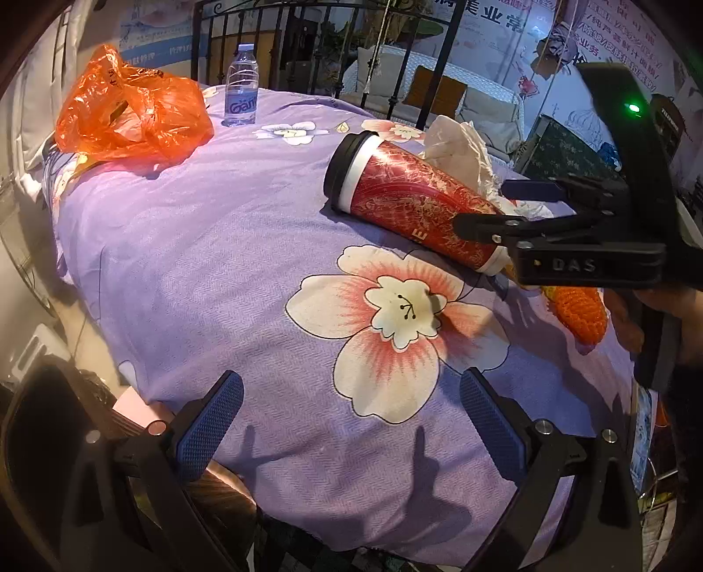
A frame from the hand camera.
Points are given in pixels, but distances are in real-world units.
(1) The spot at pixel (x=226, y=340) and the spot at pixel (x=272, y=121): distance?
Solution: Best guess: 19.6 inches.
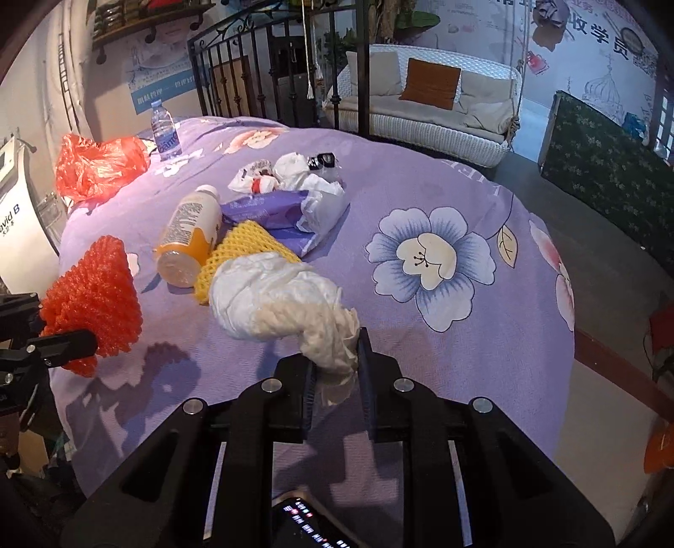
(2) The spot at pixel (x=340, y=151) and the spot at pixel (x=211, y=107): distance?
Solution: Best guess: 57.3 inches.
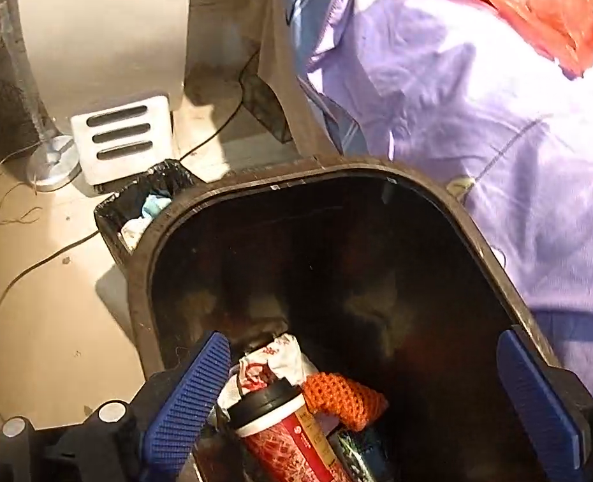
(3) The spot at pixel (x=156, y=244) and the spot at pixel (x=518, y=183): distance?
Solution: Best guess: 10.6 inches.
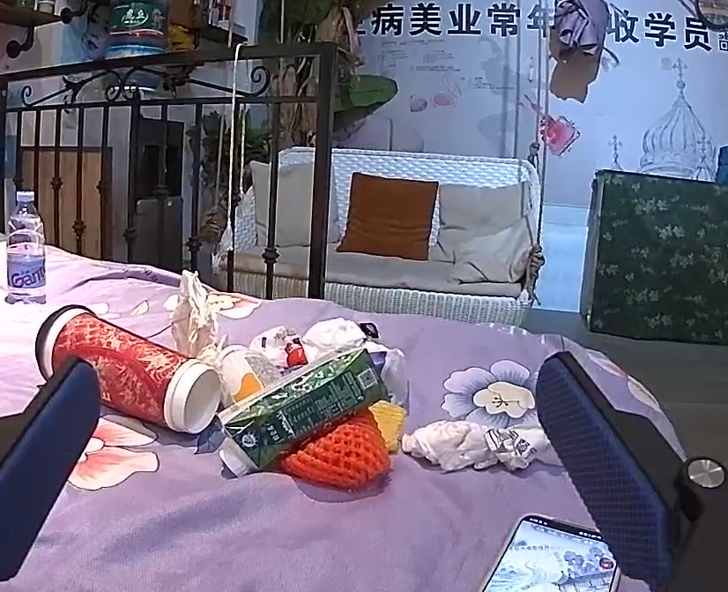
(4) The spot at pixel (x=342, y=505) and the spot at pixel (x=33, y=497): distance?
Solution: Best guess: 12.0 inches.
